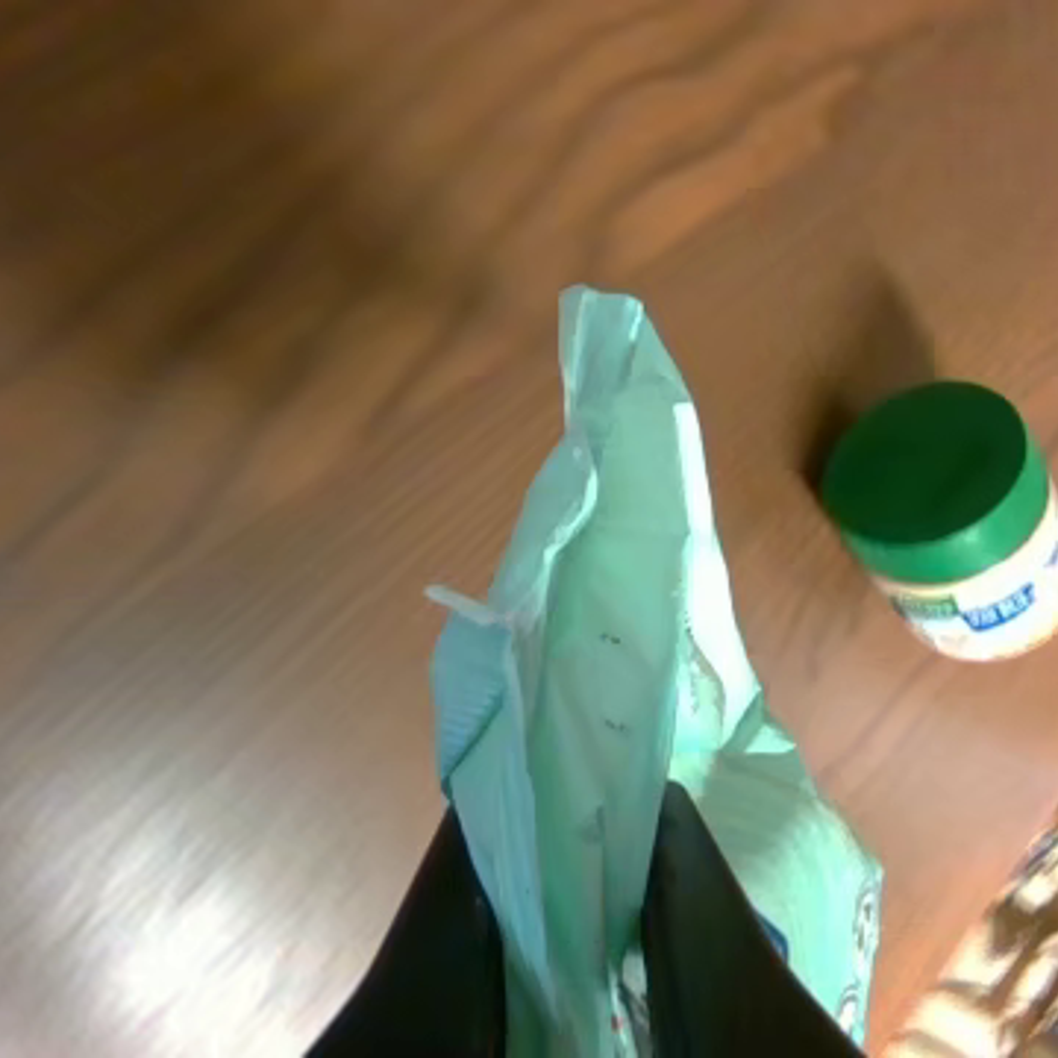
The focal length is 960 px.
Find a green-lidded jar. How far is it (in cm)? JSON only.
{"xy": [941, 498], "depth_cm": 29.7}
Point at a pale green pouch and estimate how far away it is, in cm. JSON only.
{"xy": [601, 703], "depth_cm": 8.6}
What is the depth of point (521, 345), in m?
0.24
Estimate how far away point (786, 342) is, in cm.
30.8
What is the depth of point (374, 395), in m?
0.22
